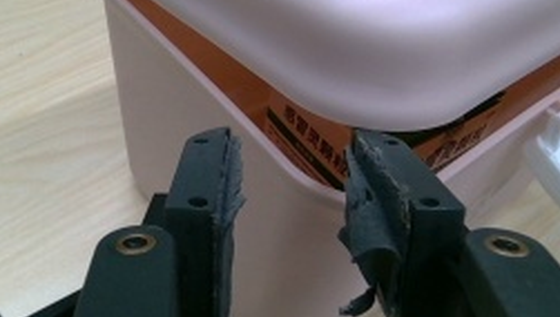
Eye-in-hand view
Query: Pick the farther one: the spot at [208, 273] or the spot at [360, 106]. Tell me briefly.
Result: My answer is the spot at [360, 106].
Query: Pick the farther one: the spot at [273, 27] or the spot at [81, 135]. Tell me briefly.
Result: My answer is the spot at [81, 135].
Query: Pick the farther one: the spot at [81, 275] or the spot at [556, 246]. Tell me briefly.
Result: My answer is the spot at [556, 246].
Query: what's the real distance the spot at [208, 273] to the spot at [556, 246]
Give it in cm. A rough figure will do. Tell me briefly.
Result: Around 27 cm.
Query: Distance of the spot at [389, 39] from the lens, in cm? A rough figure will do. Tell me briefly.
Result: 11 cm or so.
